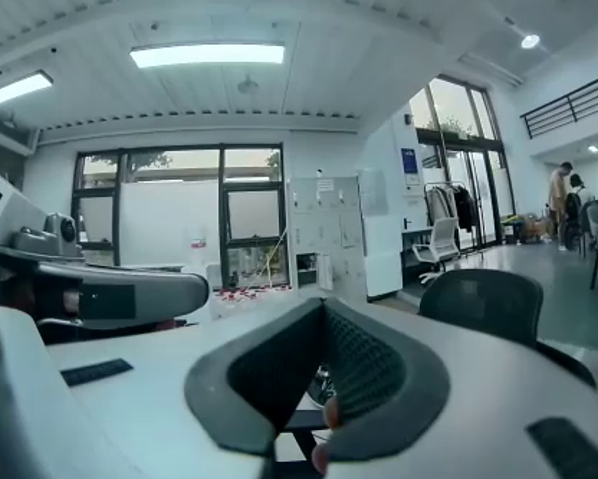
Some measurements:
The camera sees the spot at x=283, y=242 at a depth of three hundred forty-one centimetres.
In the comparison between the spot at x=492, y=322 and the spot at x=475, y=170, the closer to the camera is the spot at x=492, y=322.
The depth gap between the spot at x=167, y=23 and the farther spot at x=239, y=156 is two hundred twelve centimetres.
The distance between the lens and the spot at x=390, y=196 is three hundred twenty-nine centimetres.
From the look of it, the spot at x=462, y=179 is three hundred eighty-eight centimetres from the camera.
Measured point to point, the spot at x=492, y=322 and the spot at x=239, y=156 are three hundred fifty-one centimetres apart.
